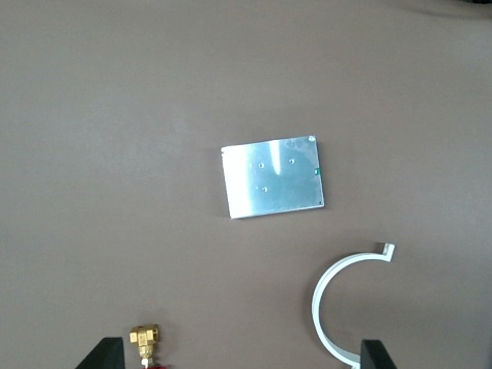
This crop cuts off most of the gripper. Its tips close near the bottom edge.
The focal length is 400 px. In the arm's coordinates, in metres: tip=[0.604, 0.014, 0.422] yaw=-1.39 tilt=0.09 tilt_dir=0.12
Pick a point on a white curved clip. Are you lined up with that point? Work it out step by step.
White curved clip: at (341, 355)
Spot straight below the gripper: (259, 252)
Gap right in the image ≈ 0.115 m
Gap up in the image ≈ -0.147 m
Image right, in the arm's axes = (cos(yaw), sin(yaw)) = (cos(-1.39), sin(-1.39)) = (0.180, -0.984)
Image up, in the arm's axes = (-sin(yaw), cos(yaw)) = (0.984, 0.180)
Move = gap right * image right + gap up * image up = 0.115 * (0.180, -0.984) + (-0.147) * (0.984, 0.180) = (-0.124, -0.140) m
New position = tip + move = (0.604, 0.014) + (-0.124, -0.140) = (0.480, -0.126) m
Length of the move = sqrt((-0.124)^2 + (-0.140)^2) = 0.187 m
Lined up (within 0.02 m)? 0.187 >= 0.02, so no
